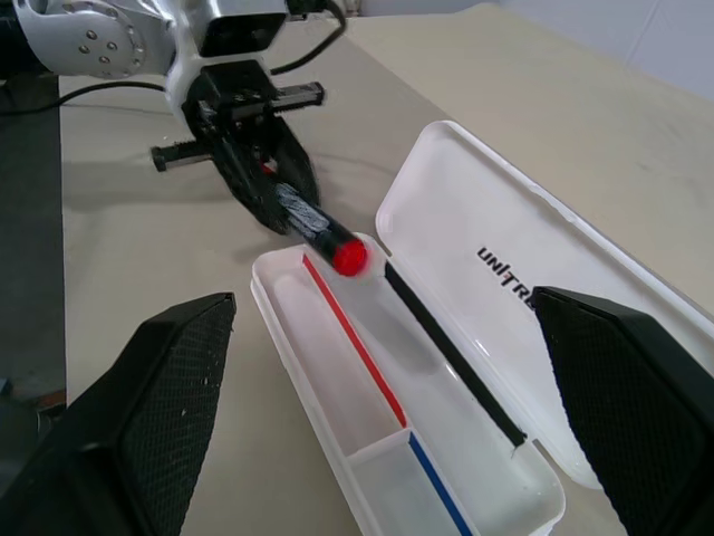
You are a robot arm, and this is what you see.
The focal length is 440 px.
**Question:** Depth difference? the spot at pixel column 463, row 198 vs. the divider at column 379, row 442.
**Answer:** The spot at pixel column 463, row 198 is farther by 0.048 m.

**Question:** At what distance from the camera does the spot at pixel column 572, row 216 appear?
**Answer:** Maybe 0.210 m.

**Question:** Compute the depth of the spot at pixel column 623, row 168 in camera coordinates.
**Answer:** The spot at pixel column 623, row 168 sits about 0.453 m away.

